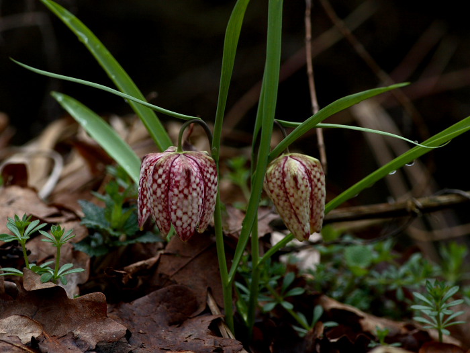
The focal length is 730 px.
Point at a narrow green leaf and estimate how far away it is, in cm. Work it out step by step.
Location: (107, 89)
Edges: (12, 60), (199, 118)
Apparent span = sqrt((199 - 12)^2 + (118 - 60)^2) = 196 px
True span: about 8.3 cm
Depth = focal length * true span / apparent span = 730 * 8.3 / 196 = 30.9 cm
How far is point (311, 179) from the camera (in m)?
0.332
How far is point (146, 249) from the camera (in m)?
0.416
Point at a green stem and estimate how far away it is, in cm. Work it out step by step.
Location: (223, 263)
Edges: (217, 163), (232, 331)
Apparent span = sqrt((232 - 217)^2 + (331 - 163)^2) = 169 px
True span: about 8.0 cm
Depth = focal length * true span / apparent span = 730 * 8.0 / 169 = 34.6 cm
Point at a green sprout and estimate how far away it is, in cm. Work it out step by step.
Location: (438, 307)
Edges: (434, 281), (442, 341)
Apparent span = sqrt((442 - 434)^2 + (341 - 281)^2) = 61 px
True span: about 3.0 cm
Depth = focal length * true span / apparent span = 730 * 3.0 / 61 = 35.9 cm
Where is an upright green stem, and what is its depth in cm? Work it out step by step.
Location: (253, 278)
Edges: (250, 333), (256, 218)
Apparent span = sqrt((256 - 250)^2 + (333 - 218)^2) = 115 px
True span: about 5.6 cm
Depth = focal length * true span / apparent span = 730 * 5.6 / 115 = 35.5 cm
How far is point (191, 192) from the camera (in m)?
0.315
